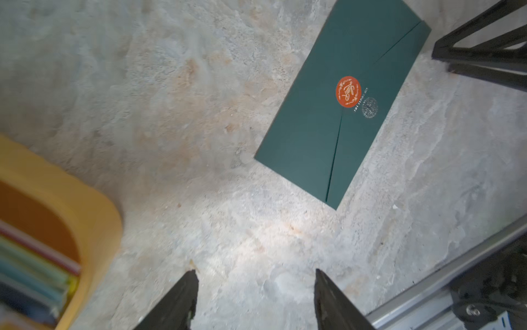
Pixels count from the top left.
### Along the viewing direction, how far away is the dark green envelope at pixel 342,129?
Roughly 0.202 m.

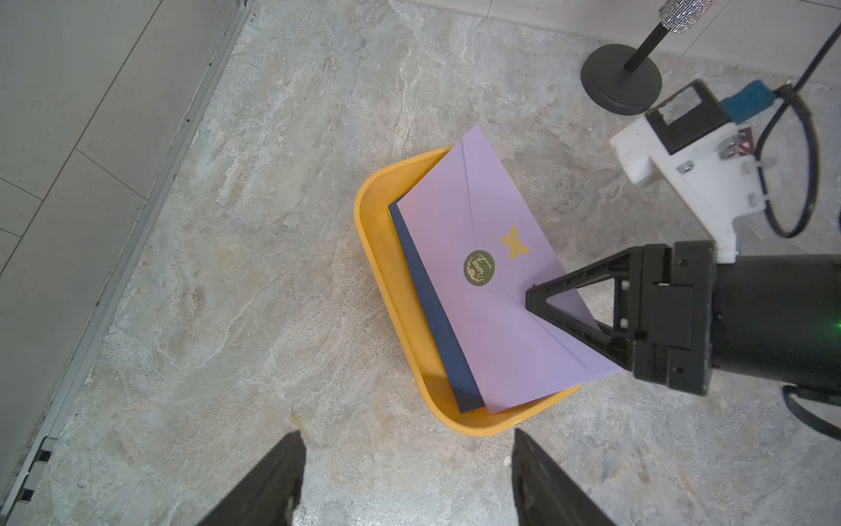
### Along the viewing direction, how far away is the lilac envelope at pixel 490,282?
Roughly 0.268 m.

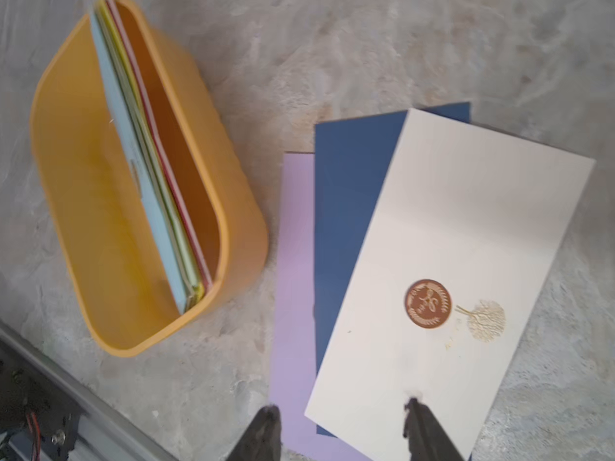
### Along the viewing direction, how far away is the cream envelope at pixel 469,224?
Roughly 0.216 m.

